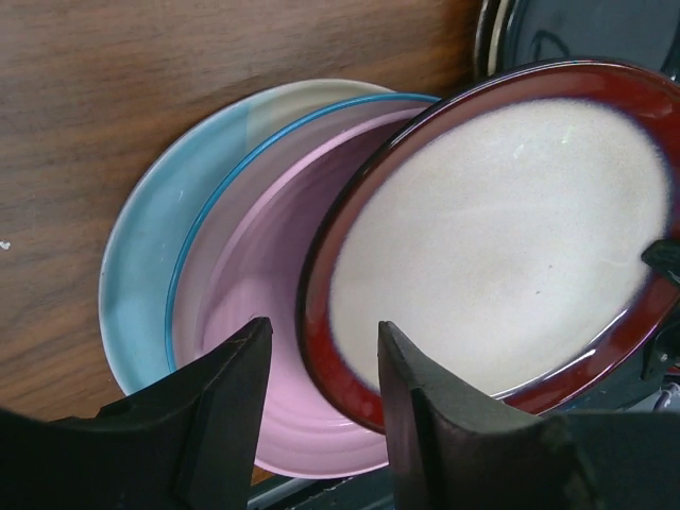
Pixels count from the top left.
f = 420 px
I need to know: is the spot at (364, 141) nearer the camera than the spot at (593, 256) is? Yes or no?
=> yes
camera to the round pink plate at (255, 287) distance pls
Round it.
=> roughly 0.18 m
Could you check if the round teal-and-cream plate at (149, 244) is closer to the camera than 0.3 m? Yes or no?
=> yes
How far is the spot at (215, 233) from where the picture was taken? Round it.
=> roughly 0.17 m
